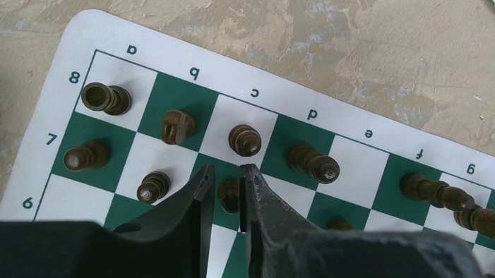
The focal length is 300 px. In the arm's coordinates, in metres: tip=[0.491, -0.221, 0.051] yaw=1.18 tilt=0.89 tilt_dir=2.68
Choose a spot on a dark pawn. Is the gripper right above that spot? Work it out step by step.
Dark pawn: at (87, 156)
Going straight down, the gripper lands at: (229, 165)
Gap right in the picture ≈ -0.071 m
Gap up in the picture ≈ 0.007 m
Picture right, in the arm's axes = (cos(yaw), sin(yaw)) = (cos(1.18), sin(1.18)) = (0.381, 0.925)
Picture up, in the arm's axes = (-sin(yaw), cos(yaw)) = (-0.925, 0.381)
Move = gap right × picture right + gap up × picture up = -0.071 × (0.381, 0.925) + 0.007 × (-0.925, 0.381) = (-0.034, -0.063) m
New position = tip + move = (0.491, -0.221) + (-0.034, -0.063) = (0.457, -0.284) m
Length of the move = √((-0.034)² + (-0.063)²) = 0.072 m
Lined up (within 0.02 m)? 0.072 ≥ 0.02, so no
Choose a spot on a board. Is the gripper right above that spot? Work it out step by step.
Board: at (175, 76)
Going straight down, the gripper lands at: (229, 165)
Gap right in the picture ≈ -0.032 m
Gap up in the picture ≈ 0.051 m
Picture right, in the arm's axes = (cos(yaw), sin(yaw)) = (cos(1.18), sin(1.18)) = (0.381, 0.925)
Picture up, in the arm's axes = (-sin(yaw), cos(yaw)) = (-0.925, 0.381)
Move = gap right × picture right + gap up × picture up = -0.032 × (0.381, 0.925) + 0.051 × (-0.925, 0.381) = (-0.059, -0.010) m
New position = tip + move = (0.491, -0.221) + (-0.059, -0.010) = (0.432, -0.231) m
Length of the move = √((-0.059)² + (-0.010)²) = 0.060 m
Lined up (within 0.02 m)? 0.060 ≥ 0.02, so no
